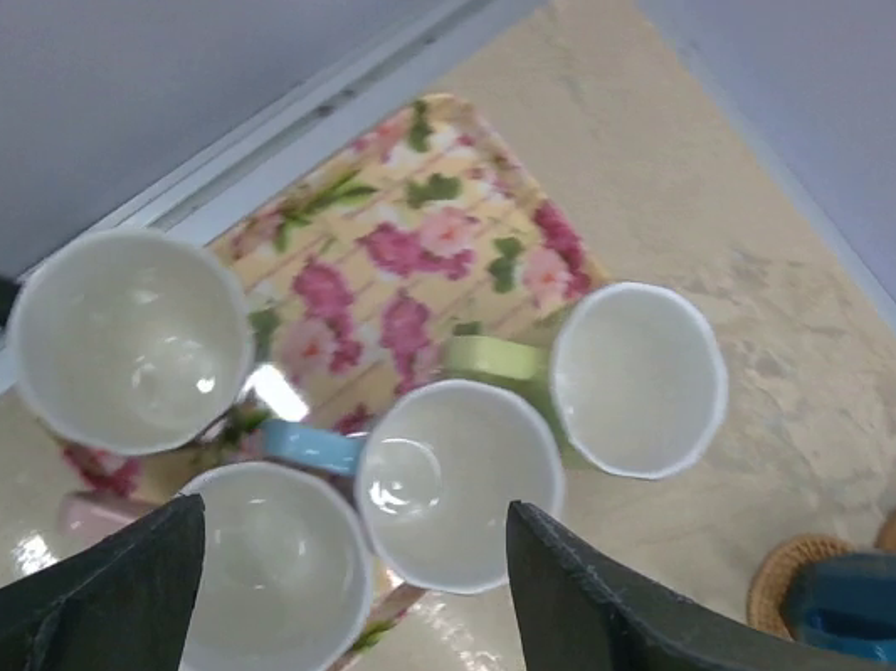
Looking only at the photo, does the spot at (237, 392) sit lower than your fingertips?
no
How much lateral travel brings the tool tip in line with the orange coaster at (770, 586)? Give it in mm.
243 mm to the right
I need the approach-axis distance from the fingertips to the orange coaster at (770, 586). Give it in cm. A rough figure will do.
10 cm
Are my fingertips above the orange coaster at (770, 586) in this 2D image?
yes
